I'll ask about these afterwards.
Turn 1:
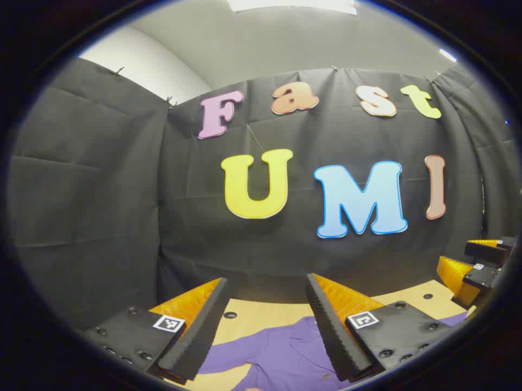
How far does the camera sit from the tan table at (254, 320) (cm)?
54.0cm
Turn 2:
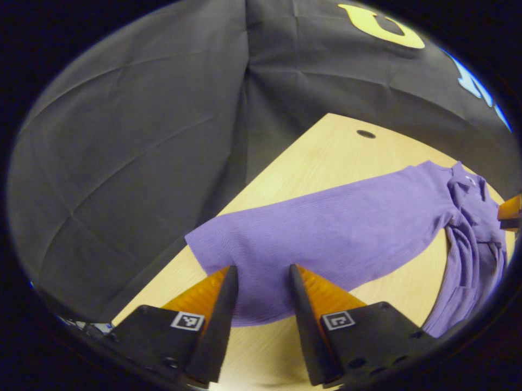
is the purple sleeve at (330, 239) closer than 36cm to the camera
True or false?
true
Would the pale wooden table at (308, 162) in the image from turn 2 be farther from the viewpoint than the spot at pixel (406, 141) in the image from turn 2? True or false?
false
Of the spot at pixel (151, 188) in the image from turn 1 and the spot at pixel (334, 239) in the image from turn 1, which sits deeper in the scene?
the spot at pixel (151, 188) in the image from turn 1
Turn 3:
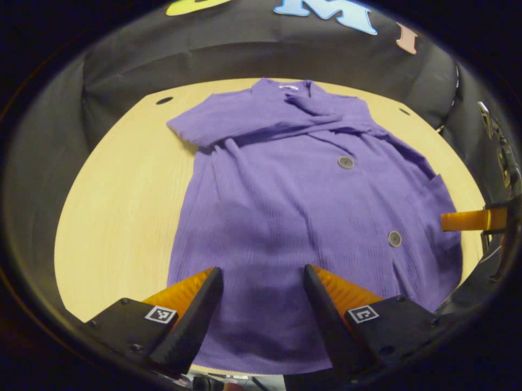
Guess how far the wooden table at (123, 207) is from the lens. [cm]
20.1cm
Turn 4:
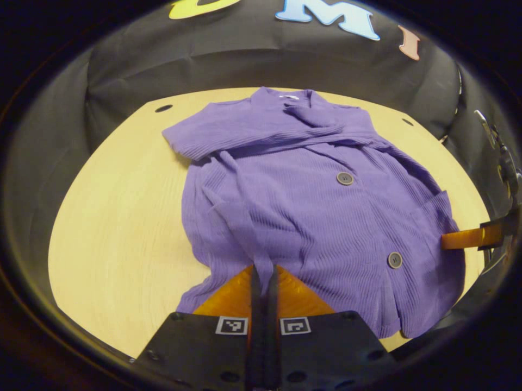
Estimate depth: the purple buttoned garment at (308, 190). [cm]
21.5cm
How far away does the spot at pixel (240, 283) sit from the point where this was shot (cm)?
11.0cm
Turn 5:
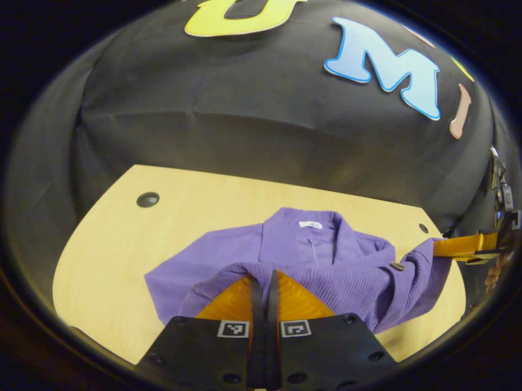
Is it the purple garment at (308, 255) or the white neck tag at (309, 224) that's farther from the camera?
the white neck tag
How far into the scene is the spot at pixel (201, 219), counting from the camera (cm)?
33.5cm
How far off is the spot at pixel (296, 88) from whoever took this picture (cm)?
34.1cm
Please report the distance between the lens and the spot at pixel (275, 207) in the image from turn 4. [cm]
19.5cm
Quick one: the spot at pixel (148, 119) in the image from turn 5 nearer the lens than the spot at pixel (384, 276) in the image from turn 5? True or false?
false
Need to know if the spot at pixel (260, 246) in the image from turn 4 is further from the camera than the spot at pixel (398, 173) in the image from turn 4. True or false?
false
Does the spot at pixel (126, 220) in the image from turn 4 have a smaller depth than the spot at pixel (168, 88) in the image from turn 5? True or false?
true
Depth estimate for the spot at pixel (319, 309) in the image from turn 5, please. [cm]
7.7cm
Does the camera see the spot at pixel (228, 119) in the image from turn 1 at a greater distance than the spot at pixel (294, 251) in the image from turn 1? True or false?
true
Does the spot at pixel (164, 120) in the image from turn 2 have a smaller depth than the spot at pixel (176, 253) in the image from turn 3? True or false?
false
